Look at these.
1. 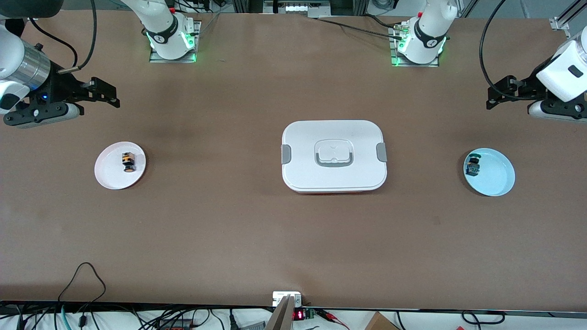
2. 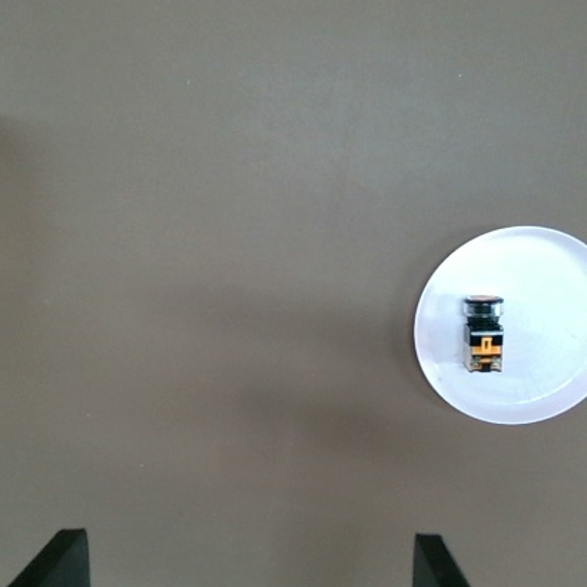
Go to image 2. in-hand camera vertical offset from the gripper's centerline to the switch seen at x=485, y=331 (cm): up: 3.5
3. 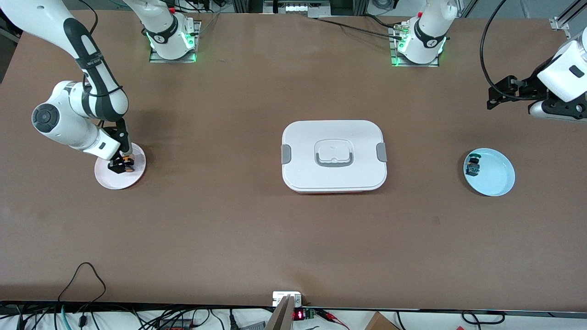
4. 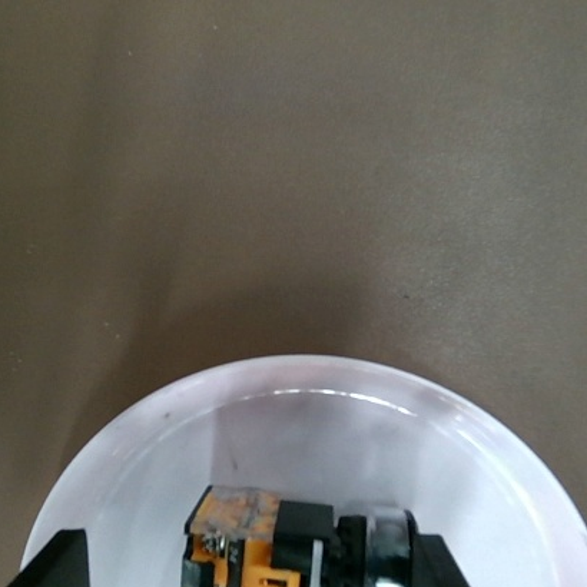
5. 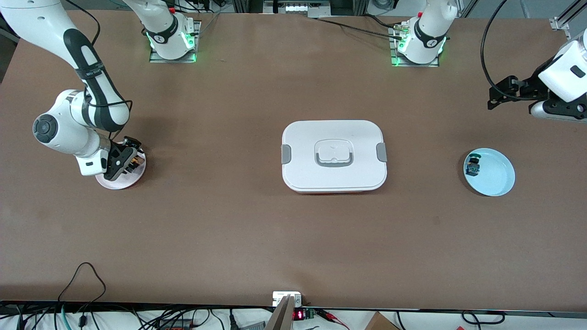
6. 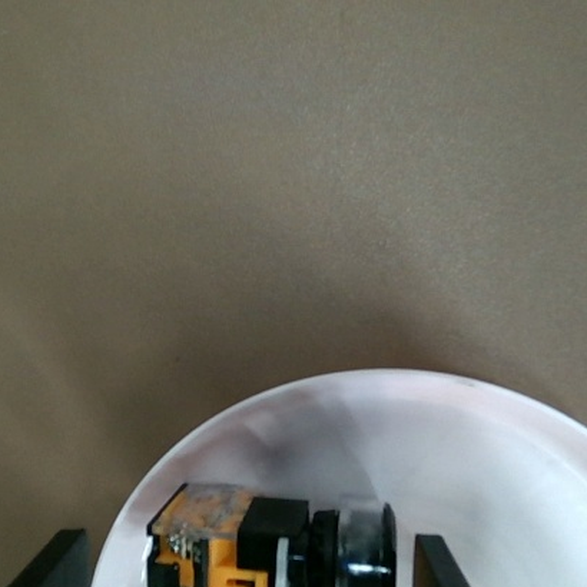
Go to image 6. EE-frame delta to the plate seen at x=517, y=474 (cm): right: 7.6; up: 2.2; back: 0.1
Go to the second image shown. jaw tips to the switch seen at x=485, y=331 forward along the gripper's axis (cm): 32.9
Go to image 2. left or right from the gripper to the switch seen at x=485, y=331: right
